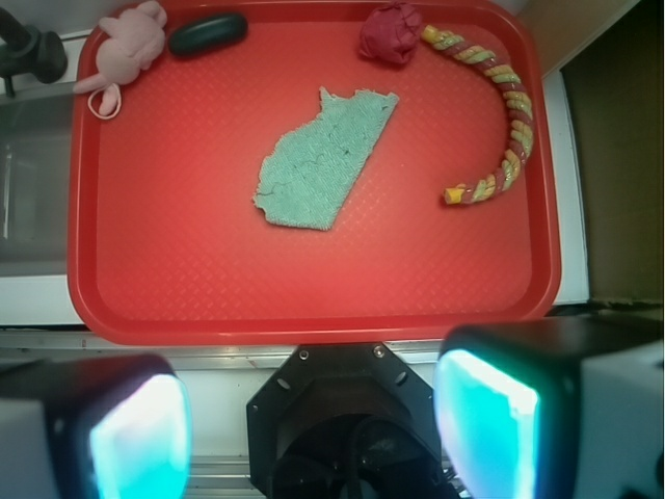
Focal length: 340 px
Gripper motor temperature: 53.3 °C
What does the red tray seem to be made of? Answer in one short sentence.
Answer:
The red tray seems to be made of plastic.
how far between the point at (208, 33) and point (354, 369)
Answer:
Estimated: 0.31 meters.
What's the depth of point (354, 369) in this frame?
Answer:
0.27 meters from the camera.
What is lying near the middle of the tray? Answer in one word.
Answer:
Cloth
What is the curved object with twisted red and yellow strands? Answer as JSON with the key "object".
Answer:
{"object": "rope"}
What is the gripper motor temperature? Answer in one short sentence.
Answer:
The gripper motor temperature is 53.3 °C.
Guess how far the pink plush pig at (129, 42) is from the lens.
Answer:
Roughly 0.27 meters from the viewpoint.
